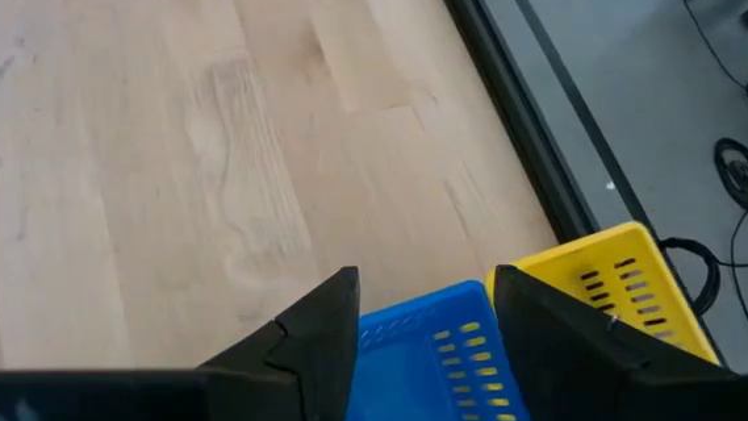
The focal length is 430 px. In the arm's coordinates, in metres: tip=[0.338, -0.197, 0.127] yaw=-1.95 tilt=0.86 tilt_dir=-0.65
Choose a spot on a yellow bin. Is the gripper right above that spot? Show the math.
Yellow bin: at (606, 267)
Where the gripper would land: (333, 348)
Error right in the image ≈ 0.156 m
Error up in the image ≈ 0.049 m
Image right, in the arm's axes = (cos(yaw), sin(yaw)) = (cos(-1.95), sin(-1.95)) = (-0.370, -0.929)
Image up, in the arm's axes = (-sin(yaw), cos(yaw)) = (0.929, -0.370)
Move = error right * image right + error up * image up = 0.156 * (-0.370, -0.929) + 0.049 * (0.929, -0.370) = (-0.012, -0.163) m
New position = tip + move = (0.338, -0.197) + (-0.012, -0.163) = (0.326, -0.360) m
Length of the move = sqrt((-0.012)^2 + (-0.163)^2) = 0.163 m
Lined up (within 0.02 m)? 0.163 >= 0.02, so no
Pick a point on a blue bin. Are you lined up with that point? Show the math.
Blue bin: at (433, 392)
Where the gripper would land: (333, 348)
Error right in the image ≈ 0.053 m
Error up in the image ≈ -0.020 m
Image right, in the arm's axes = (cos(yaw), sin(yaw)) = (cos(-1.95), sin(-1.95)) = (-0.370, -0.929)
Image up, in the arm's axes = (-sin(yaw), cos(yaw)) = (0.929, -0.370)
Move = error right * image right + error up * image up = 0.053 * (-0.370, -0.929) + (-0.020) * (0.929, -0.370) = (-0.038, -0.042) m
New position = tip + move = (0.338, -0.197) + (-0.038, -0.042) = (0.300, -0.239) m
Length of the move = sqrt((-0.038)^2 + (-0.042)^2) = 0.057 m
Lined up (within 0.02 m)? 0.057 >= 0.02, so no
